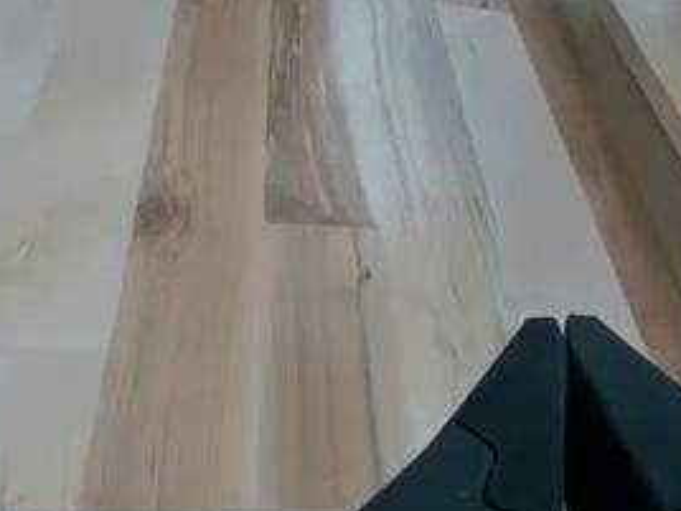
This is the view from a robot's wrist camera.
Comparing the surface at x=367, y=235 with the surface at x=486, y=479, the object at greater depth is the surface at x=367, y=235.
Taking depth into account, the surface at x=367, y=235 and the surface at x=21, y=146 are 5.1 inches apart.
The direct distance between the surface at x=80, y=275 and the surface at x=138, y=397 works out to 2.0 inches.
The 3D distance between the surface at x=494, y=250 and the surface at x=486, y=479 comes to 9.8 inches.
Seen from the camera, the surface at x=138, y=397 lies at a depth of 9.7 inches.
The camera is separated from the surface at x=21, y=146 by 12.6 inches.
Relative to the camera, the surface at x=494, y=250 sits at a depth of 12.1 inches.
